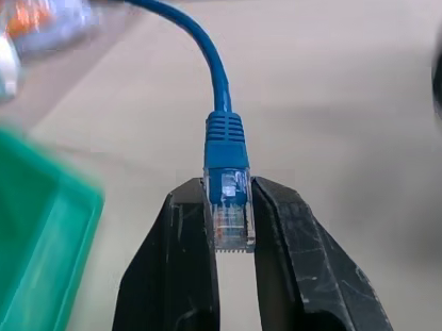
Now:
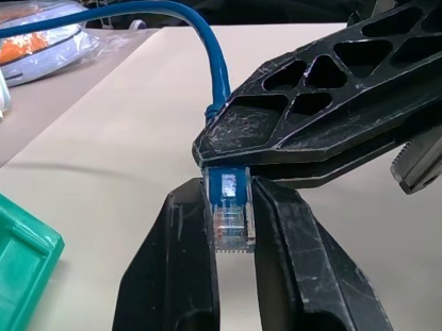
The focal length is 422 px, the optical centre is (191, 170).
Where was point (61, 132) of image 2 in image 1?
[77, 105]
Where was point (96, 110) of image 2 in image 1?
[108, 83]
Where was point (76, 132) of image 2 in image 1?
[91, 104]
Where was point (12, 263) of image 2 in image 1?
[64, 218]
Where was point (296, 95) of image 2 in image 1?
moved
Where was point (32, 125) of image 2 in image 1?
[46, 98]
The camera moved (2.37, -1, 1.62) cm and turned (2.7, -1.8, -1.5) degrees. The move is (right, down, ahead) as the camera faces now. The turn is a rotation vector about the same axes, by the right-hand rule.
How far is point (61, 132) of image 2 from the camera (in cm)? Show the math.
In image 1: (77, 105)
Lens distortion: small
Without the rotation = (77, 105) rotated by (-2.7, 1.8, 1.5) degrees = (93, 123)
Parallax in x = 93 − 61 = 32 px
Pixels from centre = 93 − 191 = -98 px
Depth = (focal length × move right − pixels from centre × move ahead) ÷ parallax = (422 × 2.37 − (-98) × 1.62) ÷ 32 = (1000.14 − (-158.76)) ÷ 32 = 1158.9 ÷ 32 = 36.2 cm
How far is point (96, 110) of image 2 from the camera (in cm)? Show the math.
In image 1: (108, 83)
Lens distortion: small
Without the rotation = (108, 83) rotated by (-2.7, 1.8, 1.5) degrees = (124, 102)
Parallax in x = 124 − 96 = 28 px
Pixels from centre = 124 − 191 = -67 px
Depth = (focal length × move right − pixels from centre × move ahead) ÷ parallax = (422 × 2.37 − (-67) × 1.62) ÷ 28 = (1000.14 − (-108.54)) ÷ 28 = 1108.68 ÷ 28 = 39.6 cm
